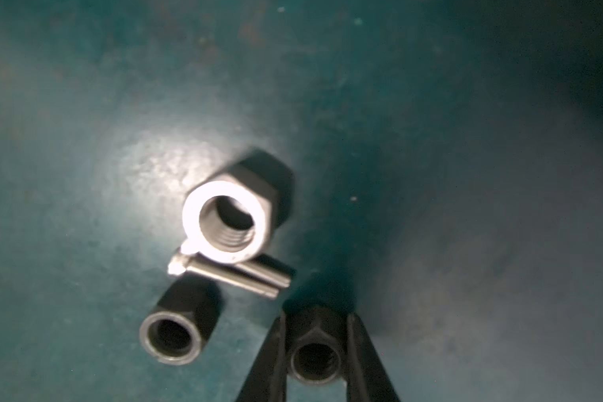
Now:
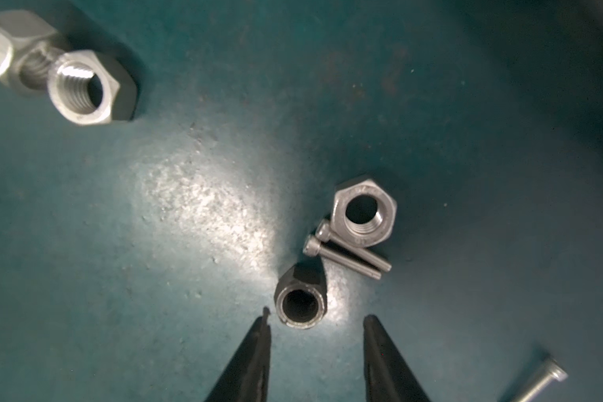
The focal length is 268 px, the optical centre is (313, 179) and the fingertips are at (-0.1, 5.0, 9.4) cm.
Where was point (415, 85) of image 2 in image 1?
[288, 31]
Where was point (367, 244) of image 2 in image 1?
[239, 259]
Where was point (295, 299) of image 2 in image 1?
[163, 329]
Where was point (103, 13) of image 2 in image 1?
out of view
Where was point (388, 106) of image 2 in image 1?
[255, 65]
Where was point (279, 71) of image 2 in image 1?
[98, 27]
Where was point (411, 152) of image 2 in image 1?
[298, 130]
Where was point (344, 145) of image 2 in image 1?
[204, 127]
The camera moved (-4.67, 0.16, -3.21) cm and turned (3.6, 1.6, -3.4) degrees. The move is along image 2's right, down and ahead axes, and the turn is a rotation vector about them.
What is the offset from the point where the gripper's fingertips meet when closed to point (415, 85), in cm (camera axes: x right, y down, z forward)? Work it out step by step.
Same point in image 1: (288, 31)
Lens distortion: small
With the camera's turn undone = (288, 31) rotated by (-3.6, -1.6, 3.4) degrees = (289, 51)
Disparity in x = 289 − 415 = -126 px
Pixels from centre = 289 − 313 = -24 px
Depth = (focal length × move right − pixels from centre × move ahead) / disparity = (268 × (-4.67) − (-24) × (-3.21)) / (-126) = (-1251.56 − 77.04) / (-126) = -1328.6 / (-126) = 10.5 cm
Right of the camera ≈ 4.0 cm
Down from the camera ≈ -3.5 cm
Offset = (right, down, depth) − fingertips = (4.0, -3.5, 10.5) − (-0.1, 5.0, 9.4) = (4.1, -8.5, 1.1) cm
Would the fingertips close on that exact spot? no
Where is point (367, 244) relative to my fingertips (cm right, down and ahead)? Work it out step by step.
Same point in image 1: (239, 259)
Lens distortion: small
With the camera's turn undone = (239, 259) rotated by (-3.6, -1.6, 3.4) degrees = (224, 274)
Disparity in x = 224 − 367 = -143 px
Pixels from centre = 224 − 313 = -89 px
Depth = (focal length × move right − pixels from centre × move ahead) / disparity = (268 × (-4.67) − (-89) × (-3.21)) / (-143) = (-1251.56 − 285.69) / (-143) = -1537.25 / (-143) = 10.8 cm
Right of the camera = (x − centre x) × depth / focal length = (367 − 313) × 10.8 / 268 = 2.2 cm
Down from the camera = (y − centre y) × depth / focal length = (244 − 179) × 10.8 / 268 = 2.6 cm
Offset = (right, down, depth) − fingertips = (2.2, 2.6, 10.8) − (-0.1, 5.0, 9.4) = (2.3, -2.4, 1.4) cm
Would the fingertips close on that exact spot? no
